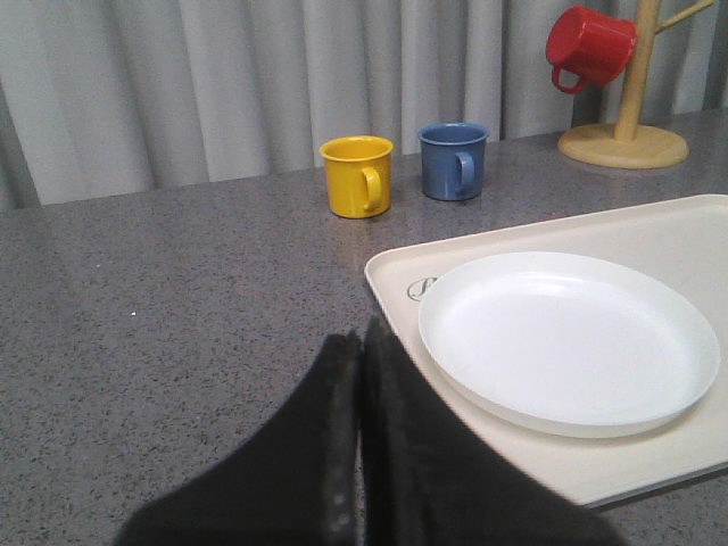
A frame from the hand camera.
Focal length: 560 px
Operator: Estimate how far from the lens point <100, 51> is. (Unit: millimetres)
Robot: 614
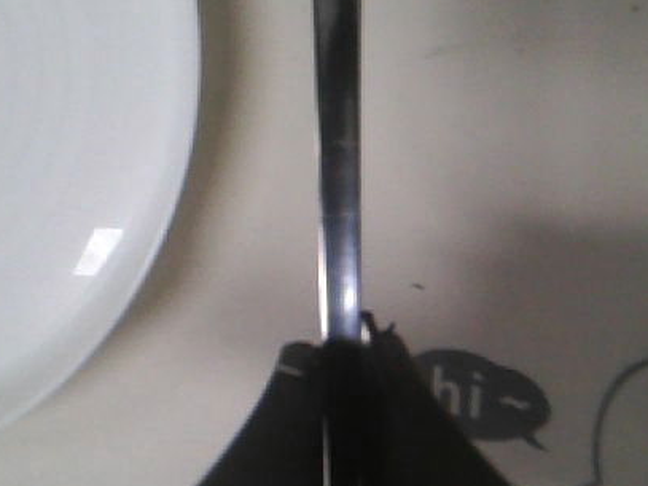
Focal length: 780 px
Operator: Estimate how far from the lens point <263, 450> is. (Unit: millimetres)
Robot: 85
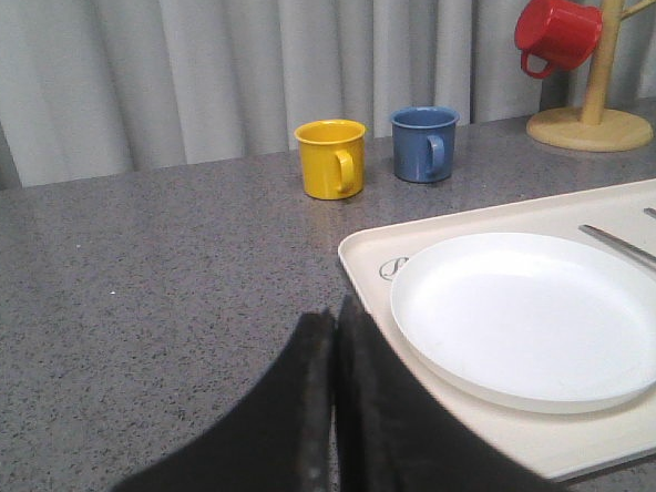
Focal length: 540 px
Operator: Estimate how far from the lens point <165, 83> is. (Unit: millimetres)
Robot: 669
